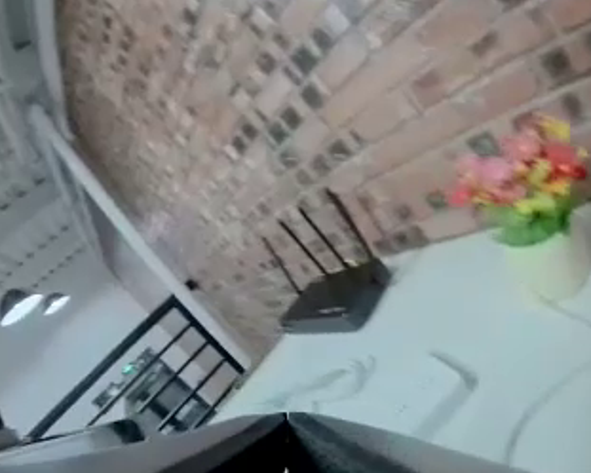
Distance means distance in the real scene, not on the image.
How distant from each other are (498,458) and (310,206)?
2.111 feet

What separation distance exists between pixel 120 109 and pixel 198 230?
2.007 ft

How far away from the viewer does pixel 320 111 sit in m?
0.560

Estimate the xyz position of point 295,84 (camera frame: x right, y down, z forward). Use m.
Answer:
(0.000, -0.307, 0.556)

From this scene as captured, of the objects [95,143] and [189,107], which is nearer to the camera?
[189,107]

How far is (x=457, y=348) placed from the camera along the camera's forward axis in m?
0.312

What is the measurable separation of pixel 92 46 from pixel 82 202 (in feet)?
7.863

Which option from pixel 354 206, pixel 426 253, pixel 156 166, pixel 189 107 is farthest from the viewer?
pixel 156 166

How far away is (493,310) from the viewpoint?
0.322 meters

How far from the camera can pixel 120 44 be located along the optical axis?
78.5cm

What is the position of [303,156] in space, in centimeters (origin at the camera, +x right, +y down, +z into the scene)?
(1.7, -18.4, 65.9)

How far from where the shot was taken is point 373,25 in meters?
0.404

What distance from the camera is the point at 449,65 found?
0.374 metres

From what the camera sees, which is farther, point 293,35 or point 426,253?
point 426,253

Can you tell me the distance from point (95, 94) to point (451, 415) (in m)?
1.588

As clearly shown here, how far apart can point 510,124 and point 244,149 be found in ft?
1.992

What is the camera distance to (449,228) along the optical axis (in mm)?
529

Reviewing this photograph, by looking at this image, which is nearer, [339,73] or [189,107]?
[339,73]

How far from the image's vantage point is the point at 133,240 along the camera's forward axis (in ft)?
4.980

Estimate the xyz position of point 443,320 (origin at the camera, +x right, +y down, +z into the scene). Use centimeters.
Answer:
(21.3, 11.5, 37.2)

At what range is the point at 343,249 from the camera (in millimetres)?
760

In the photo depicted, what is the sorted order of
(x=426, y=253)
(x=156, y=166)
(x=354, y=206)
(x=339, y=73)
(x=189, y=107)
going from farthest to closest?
(x=156, y=166)
(x=189, y=107)
(x=354, y=206)
(x=426, y=253)
(x=339, y=73)

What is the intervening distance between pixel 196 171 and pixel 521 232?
0.949m
